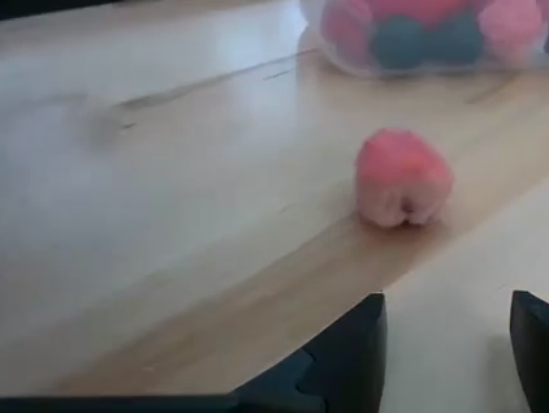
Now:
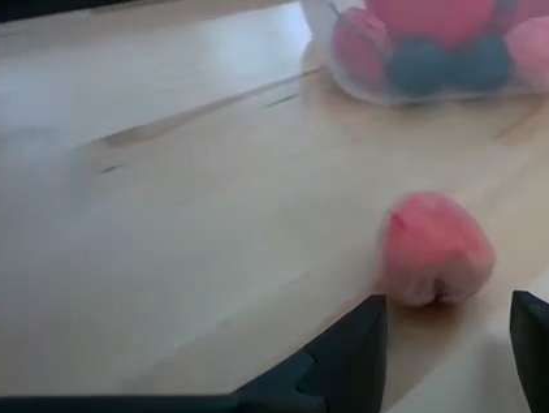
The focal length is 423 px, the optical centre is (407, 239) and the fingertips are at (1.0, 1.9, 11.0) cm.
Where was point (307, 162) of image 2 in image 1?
[299, 121]
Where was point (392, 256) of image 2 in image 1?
[362, 177]
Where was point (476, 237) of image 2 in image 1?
[437, 158]
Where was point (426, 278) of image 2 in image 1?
[393, 196]
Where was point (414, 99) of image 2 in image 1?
[396, 72]
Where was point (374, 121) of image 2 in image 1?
[361, 92]
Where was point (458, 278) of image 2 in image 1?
[421, 195]
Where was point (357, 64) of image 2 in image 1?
[344, 41]
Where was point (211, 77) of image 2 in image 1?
[216, 57]
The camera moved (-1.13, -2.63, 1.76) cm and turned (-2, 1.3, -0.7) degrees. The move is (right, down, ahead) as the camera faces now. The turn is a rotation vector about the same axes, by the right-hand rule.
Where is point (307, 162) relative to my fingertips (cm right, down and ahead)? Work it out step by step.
Match in image 1: (299, 121)
Lens distortion: small
With the camera's turn undone = (299, 121) rotated by (2, -1.3, 0.7) degrees = (289, 103)
Disparity in y = 103 − 162 = -59 px
Pixels from centre = 103 − 239 = -136 px
Depth = (focal length × move down − pixels from centre × move ahead) ÷ disparity = (423 × (-2.63) − (-136) × 1.76) ÷ (-59) = (-1112.49 − (-239.36)) ÷ (-59) = -873.13 ÷ (-59) = 14.8 cm
Right of the camera = (x − centre x) × depth ÷ focal length = (307 − 407) × 14.8 ÷ 423 = -3.5 cm
Down from the camera = (y − centre y) × depth ÷ focal length = (162 − 239) × 14.8 ÷ 423 = -2.7 cm
From the fingertips = (right, down, depth) − fingertips = (-3.5, -2.7, 14.8) − (1.0, 1.9, 11.0) = (-4.5, -4.6, 3.8) cm
Would the fingertips close on that exact spot? no
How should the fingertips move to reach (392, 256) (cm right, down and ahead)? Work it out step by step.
Match in image 1: (362, 177)
Lens distortion: small
With the camera's turn undone = (362, 177) rotated by (2, -1.3, 0.7) degrees = (353, 161)
Disparity in y = 161 − 256 = -95 px
Pixels from centre = 161 − 239 = -78 px
Depth = (focal length × move down − pixels from centre × move ahead) ÷ disparity = (423 × (-2.63) − (-78) × 1.76) ÷ (-95) = (-1112.49 − (-137.28)) ÷ (-95) = -975.21 ÷ (-95) = 10.3 cm
Right of the camera = (x − centre x) × depth ÷ focal length = (392 − 407) × 10.3 ÷ 423 = -0.4 cm
Down from the camera = (y − centre y) × depth ÷ focal length = (256 − 239) × 10.3 ÷ 423 = 0.4 cm
From the fingertips = (right, down, depth) − fingertips = (-0.4, 0.4, 10.3) − (1.0, 1.9, 11.0) = (-1.4, -1.5, -0.7) cm
Would the fingertips close on that exact spot? maybe
